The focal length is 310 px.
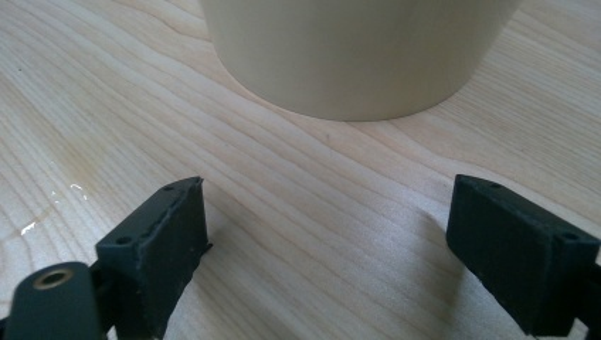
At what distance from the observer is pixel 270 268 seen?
0.10 meters

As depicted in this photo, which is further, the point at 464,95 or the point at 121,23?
the point at 121,23

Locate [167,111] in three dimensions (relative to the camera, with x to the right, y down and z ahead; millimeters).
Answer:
(-55, -24, 127)

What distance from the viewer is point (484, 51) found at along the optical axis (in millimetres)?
119

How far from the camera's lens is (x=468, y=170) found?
4.44 inches

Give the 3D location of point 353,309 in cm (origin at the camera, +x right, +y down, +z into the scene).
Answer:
(1.6, 4.1, 9.1)

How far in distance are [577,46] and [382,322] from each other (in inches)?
6.25

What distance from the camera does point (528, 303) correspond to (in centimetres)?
6.5

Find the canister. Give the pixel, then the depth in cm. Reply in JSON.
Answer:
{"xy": [362, 48], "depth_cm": 9.5}

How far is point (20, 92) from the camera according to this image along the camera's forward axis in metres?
0.13

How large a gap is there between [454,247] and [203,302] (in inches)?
3.06

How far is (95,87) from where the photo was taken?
5.28 inches

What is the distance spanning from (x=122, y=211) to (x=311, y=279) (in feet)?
0.23

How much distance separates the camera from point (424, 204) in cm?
10.6

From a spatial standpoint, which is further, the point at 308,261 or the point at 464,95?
the point at 464,95

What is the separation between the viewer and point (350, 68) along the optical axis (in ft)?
0.33

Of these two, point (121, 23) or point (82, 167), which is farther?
point (121, 23)

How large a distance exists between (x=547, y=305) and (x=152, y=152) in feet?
0.41
